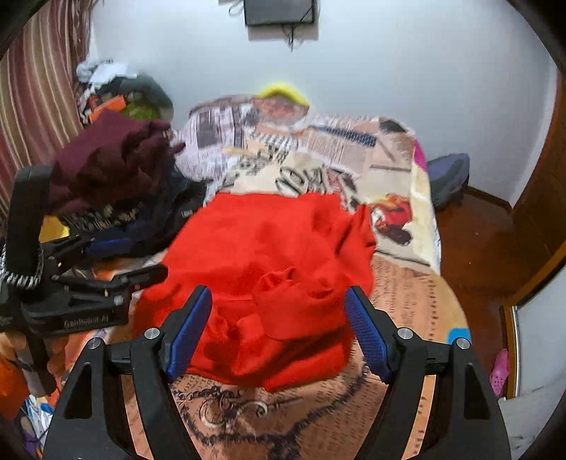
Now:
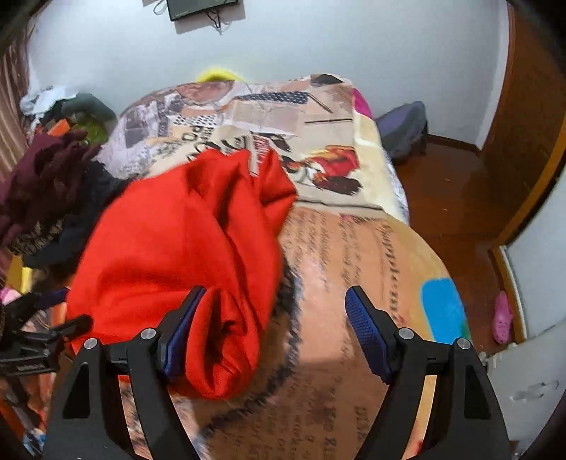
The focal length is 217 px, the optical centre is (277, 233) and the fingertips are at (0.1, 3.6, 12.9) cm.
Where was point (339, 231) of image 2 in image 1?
[403, 281]
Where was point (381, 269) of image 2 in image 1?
[426, 315]
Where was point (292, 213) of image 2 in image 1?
[372, 261]
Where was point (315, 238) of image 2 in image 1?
[388, 285]
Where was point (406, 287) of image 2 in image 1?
[440, 330]
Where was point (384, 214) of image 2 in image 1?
[430, 270]
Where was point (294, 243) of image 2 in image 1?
[373, 287]
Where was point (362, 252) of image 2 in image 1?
[415, 300]
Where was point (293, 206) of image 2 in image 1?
[373, 254]
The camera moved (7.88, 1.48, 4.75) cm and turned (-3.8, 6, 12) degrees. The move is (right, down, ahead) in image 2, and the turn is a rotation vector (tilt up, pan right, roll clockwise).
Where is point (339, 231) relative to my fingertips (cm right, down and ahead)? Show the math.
Same point in image 1: (403, 281)
Lens distortion: too large to triangulate
Depth by eye ~ 20.0 cm
Right of the camera ~ 5.9 cm
Down from the camera ~ -0.2 cm
Offset = (right, down, depth) - fingertips = (5.9, -0.2, 20.0) - (0.1, 3.6, 12.9) = (5.8, -3.8, 7.1) cm
Between the fingers? no
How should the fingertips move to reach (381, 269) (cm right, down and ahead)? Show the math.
Same point in image 1: (426, 315)
Lens distortion: too large to triangulate
Depth by eye ~ 17.8 cm
Right of the camera ~ 9.4 cm
Down from the camera ~ 3.3 cm
Offset = (right, down, depth) - fingertips = (9.4, 3.3, 17.8) - (0.1, 3.6, 12.9) = (9.3, -0.3, 4.9) cm
Between the fingers? no
